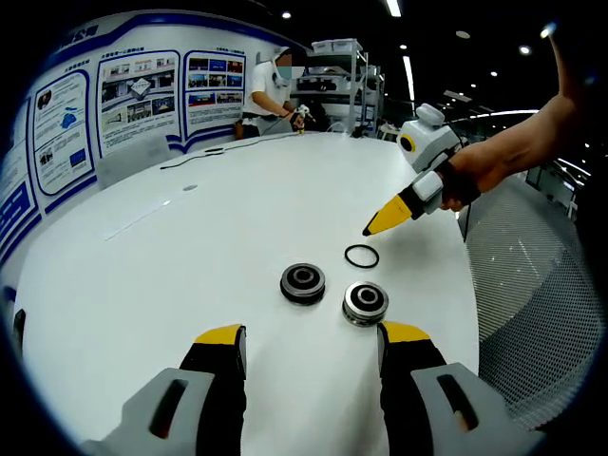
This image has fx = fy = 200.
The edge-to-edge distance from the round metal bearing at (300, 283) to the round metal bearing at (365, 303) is 2 cm.
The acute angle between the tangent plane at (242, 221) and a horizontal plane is 0 degrees.
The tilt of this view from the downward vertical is 58 degrees.
